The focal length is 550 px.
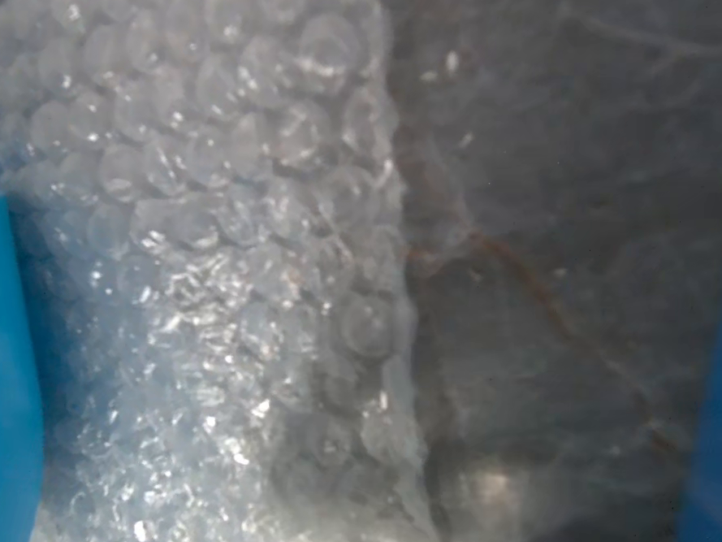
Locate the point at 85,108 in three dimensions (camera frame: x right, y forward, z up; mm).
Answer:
(-55, 108, 30)

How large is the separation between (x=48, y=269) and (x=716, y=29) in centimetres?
13.0

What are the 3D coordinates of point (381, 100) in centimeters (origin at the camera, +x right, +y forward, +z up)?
(0.3, 8.3, 2.3)

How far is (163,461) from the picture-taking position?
0.399 feet

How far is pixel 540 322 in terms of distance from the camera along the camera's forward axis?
0.080 m

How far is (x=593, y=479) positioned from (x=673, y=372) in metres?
0.019

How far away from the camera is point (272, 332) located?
0.329 ft

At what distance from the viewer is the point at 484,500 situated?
0.293ft

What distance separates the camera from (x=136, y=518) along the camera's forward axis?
0.131 metres

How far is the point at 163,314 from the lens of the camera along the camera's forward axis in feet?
0.365

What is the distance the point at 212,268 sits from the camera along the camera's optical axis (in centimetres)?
10.3

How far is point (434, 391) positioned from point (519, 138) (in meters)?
0.038

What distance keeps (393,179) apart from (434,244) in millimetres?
11

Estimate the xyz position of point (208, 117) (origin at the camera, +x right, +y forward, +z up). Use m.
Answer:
(-0.027, 0.097, 0.025)

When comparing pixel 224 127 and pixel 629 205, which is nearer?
pixel 629 205

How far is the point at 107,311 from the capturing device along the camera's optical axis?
119 millimetres

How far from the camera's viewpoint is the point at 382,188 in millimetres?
86

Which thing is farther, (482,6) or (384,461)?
(384,461)

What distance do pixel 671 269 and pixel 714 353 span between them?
0.011m

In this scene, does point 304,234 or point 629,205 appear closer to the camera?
point 629,205

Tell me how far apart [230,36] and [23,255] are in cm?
7.7
